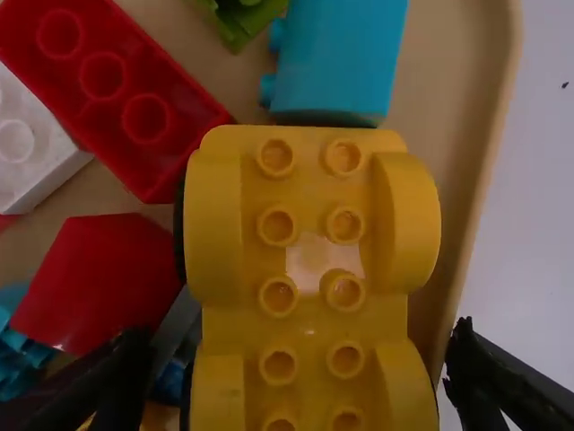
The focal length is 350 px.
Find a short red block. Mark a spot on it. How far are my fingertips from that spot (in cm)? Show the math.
Where the fingertips would meet: pixel (296, 346), depth ≈ 9.5 cm
Short red block: pixel (103, 279), depth ≈ 8.8 cm
Ahead = object depth - fingertip depth = 8.8 - 9.5 = -0.7 cm
Right of the fingertips ≈ -4.9 cm
Down from the fingertips ≈ -1.9 cm
Straight-line distance = √(ahead² + right² + down²) = √((-0.7)² + (-4.9)² + (-1.9)²) = 5.3 cm
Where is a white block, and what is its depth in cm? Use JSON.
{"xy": [31, 138], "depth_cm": 10.0}
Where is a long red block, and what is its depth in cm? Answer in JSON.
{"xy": [103, 75], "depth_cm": 9.0}
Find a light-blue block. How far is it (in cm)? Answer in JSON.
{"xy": [340, 58], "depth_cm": 8.0}
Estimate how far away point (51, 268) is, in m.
0.087
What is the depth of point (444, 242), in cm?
10.4
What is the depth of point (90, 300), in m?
0.088
